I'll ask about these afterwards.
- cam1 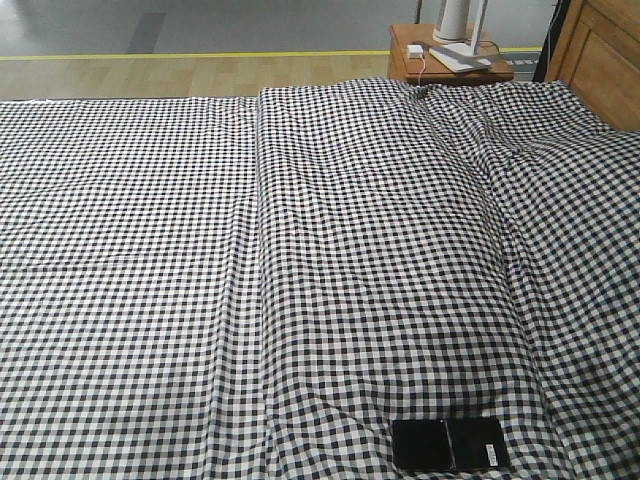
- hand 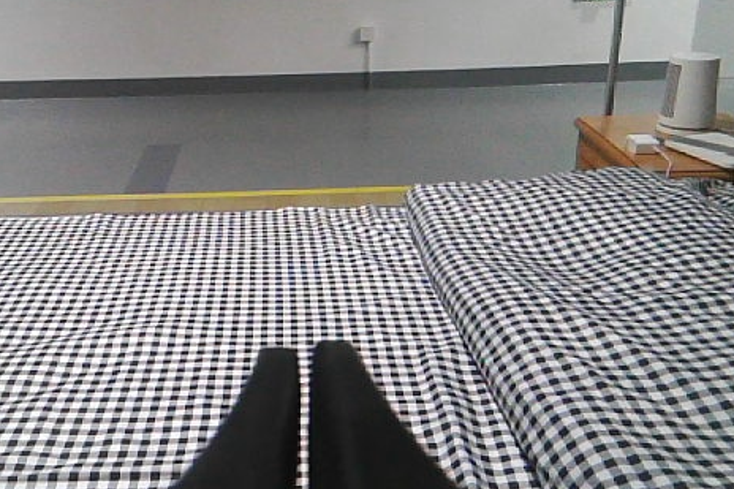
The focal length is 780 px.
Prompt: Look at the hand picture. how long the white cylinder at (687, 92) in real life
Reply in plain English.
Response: The longest visible dimension of the white cylinder at (687, 92) is 0.17 m.

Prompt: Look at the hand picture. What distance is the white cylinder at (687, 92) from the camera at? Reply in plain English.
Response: Seen from the camera, the white cylinder at (687, 92) lies at a depth of 1.83 m.

